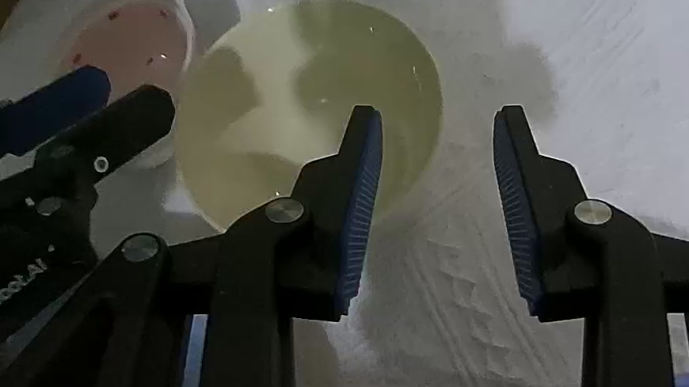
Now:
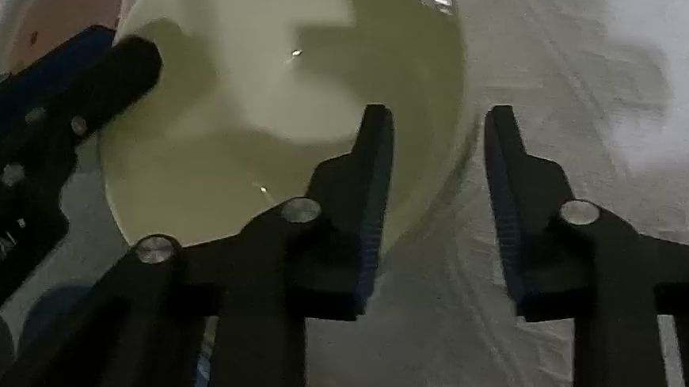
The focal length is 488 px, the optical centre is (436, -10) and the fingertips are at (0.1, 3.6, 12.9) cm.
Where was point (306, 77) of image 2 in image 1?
[317, 127]
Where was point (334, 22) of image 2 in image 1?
[342, 85]
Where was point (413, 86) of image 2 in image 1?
[394, 137]
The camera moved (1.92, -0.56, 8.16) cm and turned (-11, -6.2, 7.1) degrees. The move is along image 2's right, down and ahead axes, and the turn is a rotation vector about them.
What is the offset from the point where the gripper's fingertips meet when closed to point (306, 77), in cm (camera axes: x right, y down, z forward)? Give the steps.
Same point in image 1: (317, 127)
Lens distortion: small
With the camera's turn undone = (317, 127) rotated by (11, 6.2, -7.1) degrees = (386, 38)
Disparity in x = 386 - 306 = 80 px
Pixels from centre = 386 - 436 = -50 px
Depth = (focal length × move right - pixels from centre × move ahead) / disparity = (488 × 1.92 - (-50) × 8.16) / 80 = (936.96 - (-408)) / 80 = 1344.96 / 80 = 16.8 cm
Right of the camera ≈ -4.6 cm
Down from the camera ≈ 3.1 cm
From the fingertips = (right, down, depth) - fingertips = (-4.6, 3.1, 16.8) - (0.1, 3.6, 12.9) = (-4.7, -0.5, 3.9) cm
If I closed now, would that point be between the fingertips? no
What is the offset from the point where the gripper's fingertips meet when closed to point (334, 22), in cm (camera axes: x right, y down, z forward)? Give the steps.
Same point in image 1: (342, 85)
Lens distortion: small
With the camera's turn undone = (342, 85) rotated by (11, 6.2, -7.1) degrees = (403, -3)
Disparity in x = 403 - 334 = 69 px
Pixels from centre = 403 - 436 = -33 px
Depth = (focal length × move right - pixels from centre × move ahead) / disparity = (488 × 1.92 - (-33) × 8.16) / 69 = (936.96 - (-269.28)) / 69 = 1206.24 / 69 = 17.5 cm
Right of the camera = (x - centre x) × depth / focal length = (334 - 436) × 17.5 / 488 = -3.7 cm
Down from the camera = (y - centre y) × depth / focal length = (22 - (-10)) × 17.5 / 488 = 1.1 cm
From the fingertips = (right, down, depth) - fingertips = (-3.7, 1.1, 17.5) - (0.1, 3.6, 12.9) = (-3.8, -2.5, 4.6) cm
If I closed now, would that point be between the fingertips? no
